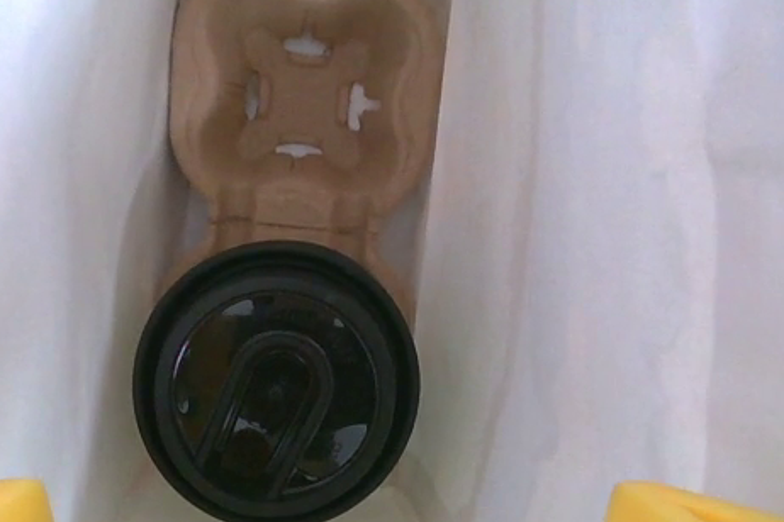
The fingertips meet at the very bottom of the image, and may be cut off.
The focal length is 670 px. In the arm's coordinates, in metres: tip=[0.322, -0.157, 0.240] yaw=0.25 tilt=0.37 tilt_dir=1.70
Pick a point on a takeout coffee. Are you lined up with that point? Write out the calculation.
Takeout coffee: at (277, 387)
Where the gripper would land: (314, 354)
Gap right in the picture ≈ -0.011 m
Gap up in the picture ≈ -0.010 m
Picture right, in the arm's axes = (cos(yaw), sin(yaw)) = (cos(0.25), sin(0.25)) = (0.969, 0.247)
Picture up, in the arm's axes = (-sin(yaw), cos(yaw)) = (-0.247, 0.969)
Move = gap right × picture right + gap up × picture up = -0.011 × (0.969, 0.247) + (-0.010) × (-0.247, 0.969) = (-0.008, -0.012) m
Target = tip + move = (0.322, -0.157) + (-0.008, -0.012) = (0.314, -0.169) m
Length of the move = √((-0.008)² + (-0.012)²) = 0.014 m
Lined up (within 0.02 m)? 0.014 < 0.02, so yes
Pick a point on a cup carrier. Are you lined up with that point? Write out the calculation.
Cup carrier: at (306, 78)
Where the gripper would land: (314, 354)
Gap right in the picture ≈ 0.000 m
Gap up in the picture ≈ 0.101 m
Picture right, in the arm's axes = (cos(yaw), sin(yaw)) = (cos(0.25), sin(0.25)) = (0.969, 0.247)
Picture up, in the arm's axes = (-sin(yaw), cos(yaw)) = (-0.247, 0.969)
Move = gap right × picture right + gap up × picture up = 0.000 × (0.969, 0.247) + 0.101 × (-0.247, 0.969) = (-0.025, 0.098) m
Target = tip + move = (0.322, -0.157) + (-0.025, 0.098) = (0.297, -0.059) m
Length of the move = √((-0.025)² + 0.098²) = 0.101 m
Lined up (within 0.02 m)? 0.101 ≥ 0.02, so no
